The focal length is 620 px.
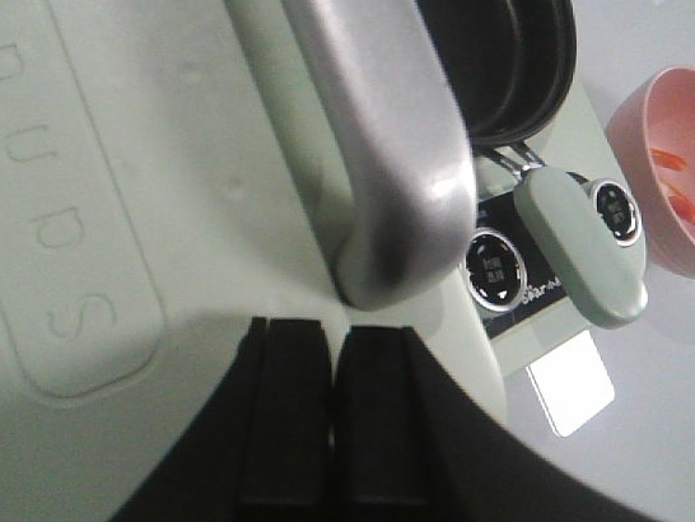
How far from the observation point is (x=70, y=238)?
0.384 ft

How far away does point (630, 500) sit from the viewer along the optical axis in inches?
13.65

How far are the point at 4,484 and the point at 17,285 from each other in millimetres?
33

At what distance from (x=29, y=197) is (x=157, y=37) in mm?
42

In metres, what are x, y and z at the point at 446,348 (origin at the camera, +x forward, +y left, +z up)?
(0.139, -0.022, -0.019)

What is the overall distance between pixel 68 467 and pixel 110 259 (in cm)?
3.7

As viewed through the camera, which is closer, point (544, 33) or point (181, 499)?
point (181, 499)

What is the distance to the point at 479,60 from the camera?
28.1 centimetres

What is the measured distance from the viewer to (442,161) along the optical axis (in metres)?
0.104

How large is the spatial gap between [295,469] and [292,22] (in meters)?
0.072

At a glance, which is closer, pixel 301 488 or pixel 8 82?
pixel 301 488

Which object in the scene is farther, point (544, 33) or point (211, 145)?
point (544, 33)

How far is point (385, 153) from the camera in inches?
4.00

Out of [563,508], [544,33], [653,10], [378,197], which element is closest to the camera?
[563,508]

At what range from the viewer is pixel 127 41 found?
12.6 cm

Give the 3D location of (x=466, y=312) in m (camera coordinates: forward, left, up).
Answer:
(0.143, -0.027, -0.012)

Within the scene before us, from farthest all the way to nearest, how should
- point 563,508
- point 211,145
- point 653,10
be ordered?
point 653,10
point 211,145
point 563,508

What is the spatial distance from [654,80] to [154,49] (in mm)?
322

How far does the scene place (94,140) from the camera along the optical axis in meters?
0.121

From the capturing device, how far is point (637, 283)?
233 mm

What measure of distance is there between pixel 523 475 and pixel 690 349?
0.391 m

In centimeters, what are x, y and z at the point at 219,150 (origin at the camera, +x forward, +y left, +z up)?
(12.8, 2.7, 2.3)

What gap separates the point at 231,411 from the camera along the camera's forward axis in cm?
8.5
